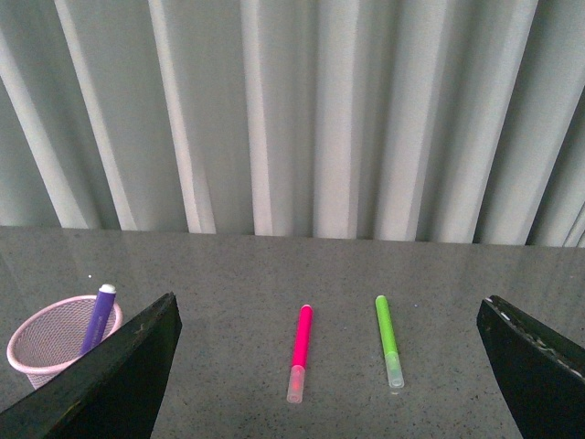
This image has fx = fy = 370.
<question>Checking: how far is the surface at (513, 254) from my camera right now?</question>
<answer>The depth is 599 mm.</answer>
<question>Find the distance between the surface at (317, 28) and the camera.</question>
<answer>The surface at (317, 28) sits about 510 mm away.</answer>
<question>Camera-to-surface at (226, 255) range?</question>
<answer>I'd say 607 mm.</answer>
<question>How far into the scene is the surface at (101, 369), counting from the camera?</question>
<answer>It's 70 mm away.</answer>
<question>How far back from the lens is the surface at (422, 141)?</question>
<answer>Maybe 547 mm.</answer>
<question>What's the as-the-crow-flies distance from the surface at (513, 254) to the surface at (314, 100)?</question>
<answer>I get 412 mm.</answer>
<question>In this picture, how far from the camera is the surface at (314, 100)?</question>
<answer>It's roughly 562 mm from the lens.</answer>
